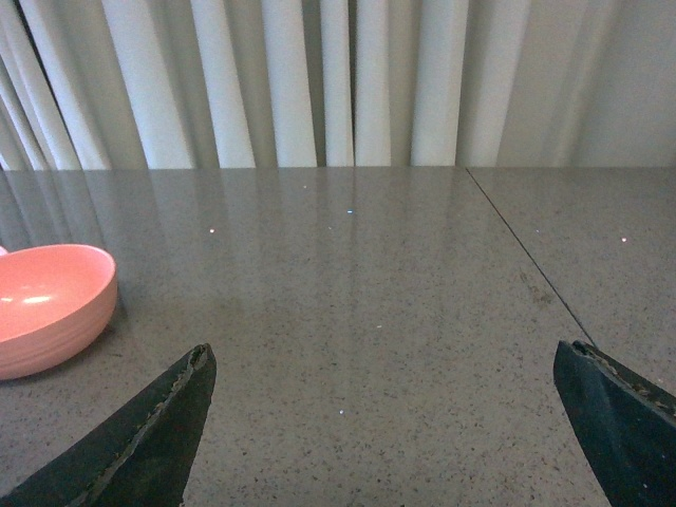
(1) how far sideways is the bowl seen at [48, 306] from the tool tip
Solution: Looks like 26.2cm left.
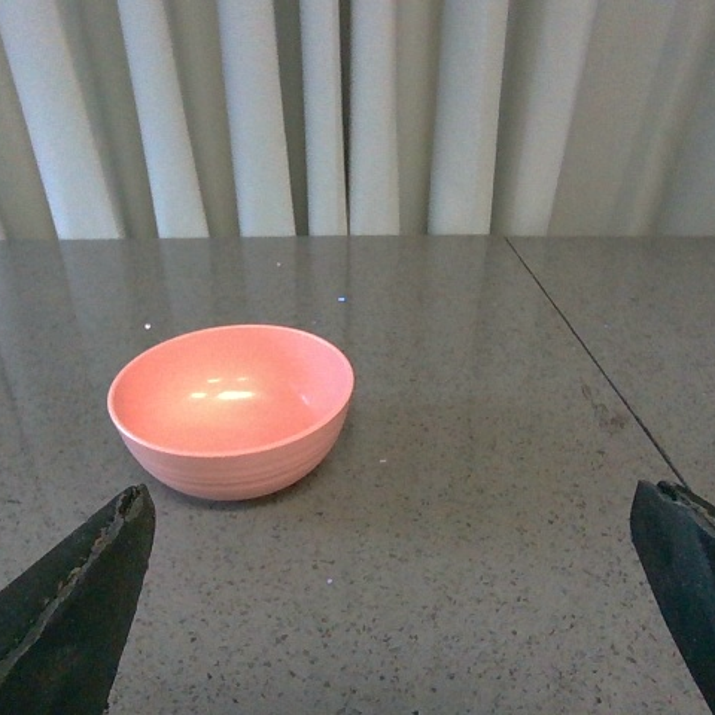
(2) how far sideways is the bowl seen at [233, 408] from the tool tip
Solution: Looks like 7.0cm left.
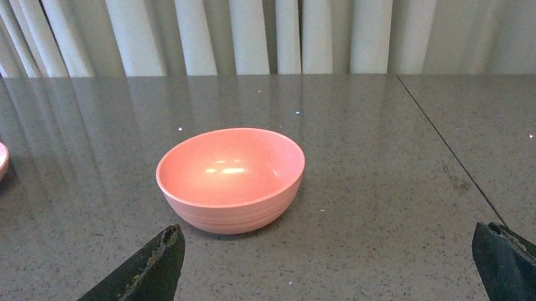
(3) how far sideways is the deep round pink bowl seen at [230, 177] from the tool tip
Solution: Looks like 7.2cm left.
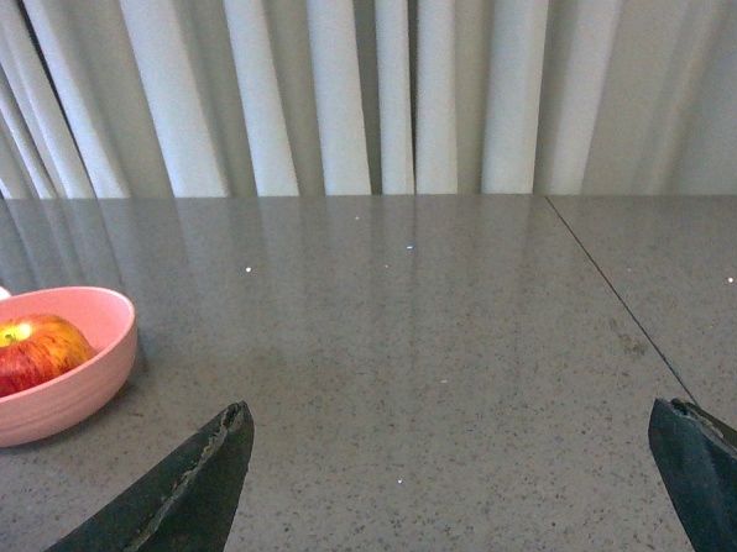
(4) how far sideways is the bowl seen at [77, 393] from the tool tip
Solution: Looks like 19.4cm left.
